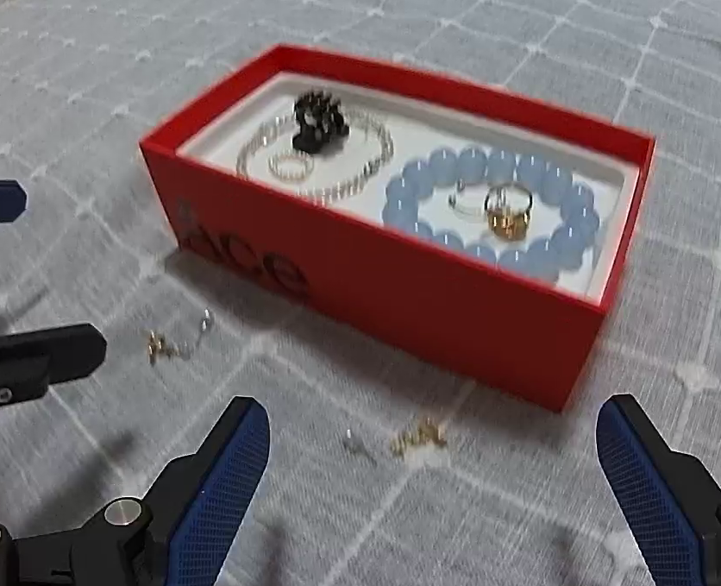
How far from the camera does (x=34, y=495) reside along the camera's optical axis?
15.9 cm

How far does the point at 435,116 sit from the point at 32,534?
0.226 meters

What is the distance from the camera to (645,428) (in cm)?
9.3

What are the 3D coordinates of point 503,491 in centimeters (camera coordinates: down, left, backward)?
(6.1, -4.2, -15.1)

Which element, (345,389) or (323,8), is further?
(323,8)

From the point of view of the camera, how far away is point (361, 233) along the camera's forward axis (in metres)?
0.152

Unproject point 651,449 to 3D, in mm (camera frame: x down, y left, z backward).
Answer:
(31, -54, -87)

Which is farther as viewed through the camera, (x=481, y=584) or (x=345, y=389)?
(x=345, y=389)

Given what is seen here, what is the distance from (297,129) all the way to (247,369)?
0.346ft

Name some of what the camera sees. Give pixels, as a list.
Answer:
- pale blue bead bracelet (493,210)

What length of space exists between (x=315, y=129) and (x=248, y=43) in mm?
202

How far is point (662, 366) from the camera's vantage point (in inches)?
6.66

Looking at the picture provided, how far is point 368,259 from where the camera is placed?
0.525 feet

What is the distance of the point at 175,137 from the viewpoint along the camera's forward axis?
0.669ft

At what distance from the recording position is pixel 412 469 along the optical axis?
0.159 metres

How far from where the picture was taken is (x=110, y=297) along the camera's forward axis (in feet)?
0.708

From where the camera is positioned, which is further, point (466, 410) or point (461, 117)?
point (461, 117)
